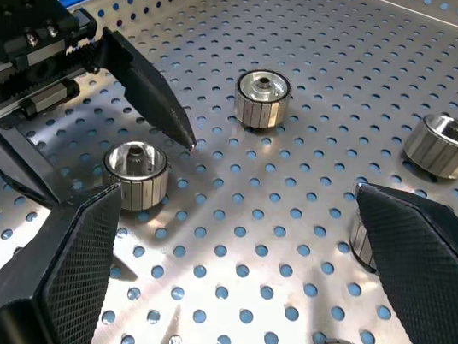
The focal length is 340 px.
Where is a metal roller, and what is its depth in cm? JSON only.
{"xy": [263, 91], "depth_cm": 21.4}
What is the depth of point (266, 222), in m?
0.186
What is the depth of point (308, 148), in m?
0.217
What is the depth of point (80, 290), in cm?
7.0
